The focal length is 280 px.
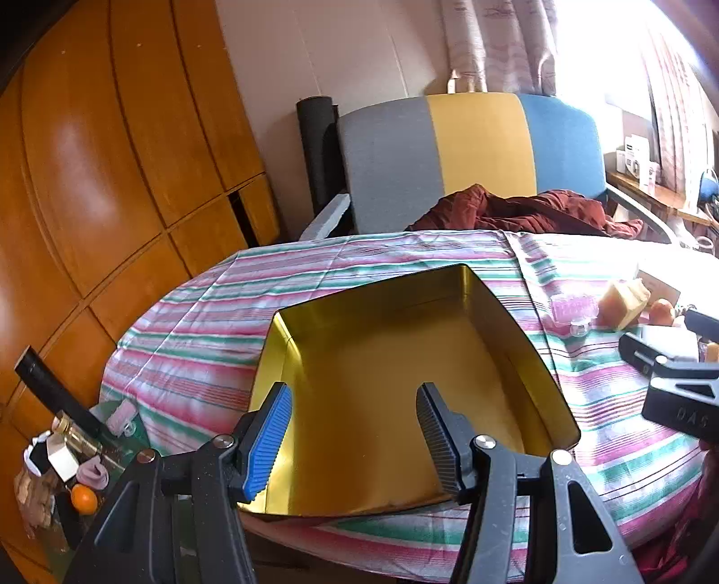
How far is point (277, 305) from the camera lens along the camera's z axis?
487 millimetres

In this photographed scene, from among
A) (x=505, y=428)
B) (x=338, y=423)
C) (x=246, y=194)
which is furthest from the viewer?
(x=246, y=194)

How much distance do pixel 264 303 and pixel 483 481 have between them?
1.625 ft

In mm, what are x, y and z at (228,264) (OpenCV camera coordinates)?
(-359, -142, 726)

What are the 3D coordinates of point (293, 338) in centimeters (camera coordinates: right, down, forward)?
(-8.8, 3.6, 39.5)

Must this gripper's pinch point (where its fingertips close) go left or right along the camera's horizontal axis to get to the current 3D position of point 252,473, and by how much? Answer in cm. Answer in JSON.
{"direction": "left", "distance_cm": 2.9}

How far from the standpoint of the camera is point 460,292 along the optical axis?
37.1cm

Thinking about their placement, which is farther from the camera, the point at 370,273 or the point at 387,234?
the point at 387,234

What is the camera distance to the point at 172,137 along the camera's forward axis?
2.295ft

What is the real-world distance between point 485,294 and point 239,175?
4.067ft

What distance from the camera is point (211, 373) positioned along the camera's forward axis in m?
0.384

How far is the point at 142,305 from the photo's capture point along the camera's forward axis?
664 mm

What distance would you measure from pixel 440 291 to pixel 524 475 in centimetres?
33.2

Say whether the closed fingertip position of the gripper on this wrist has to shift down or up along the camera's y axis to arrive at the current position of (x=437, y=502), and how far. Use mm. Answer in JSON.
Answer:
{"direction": "down", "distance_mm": 87}

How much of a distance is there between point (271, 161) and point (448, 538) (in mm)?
1592

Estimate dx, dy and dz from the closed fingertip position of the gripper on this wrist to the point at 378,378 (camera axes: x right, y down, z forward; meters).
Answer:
(0.029, 0.038, 0.178)

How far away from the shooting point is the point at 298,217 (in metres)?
1.464

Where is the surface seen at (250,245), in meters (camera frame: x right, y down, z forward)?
(-0.482, -0.321, 1.211)

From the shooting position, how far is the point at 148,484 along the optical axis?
0.051m

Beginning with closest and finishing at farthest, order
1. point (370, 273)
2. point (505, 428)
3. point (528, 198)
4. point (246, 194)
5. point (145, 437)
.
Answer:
point (505, 428) → point (145, 437) → point (370, 273) → point (528, 198) → point (246, 194)

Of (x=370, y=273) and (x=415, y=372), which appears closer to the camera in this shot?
(x=415, y=372)

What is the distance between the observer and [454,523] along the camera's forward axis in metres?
0.165

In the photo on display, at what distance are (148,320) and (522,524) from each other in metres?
0.841

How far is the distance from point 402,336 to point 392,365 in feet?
0.156

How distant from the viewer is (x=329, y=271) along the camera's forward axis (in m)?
0.532

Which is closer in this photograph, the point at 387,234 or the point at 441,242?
the point at 441,242

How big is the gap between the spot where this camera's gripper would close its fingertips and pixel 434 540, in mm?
162
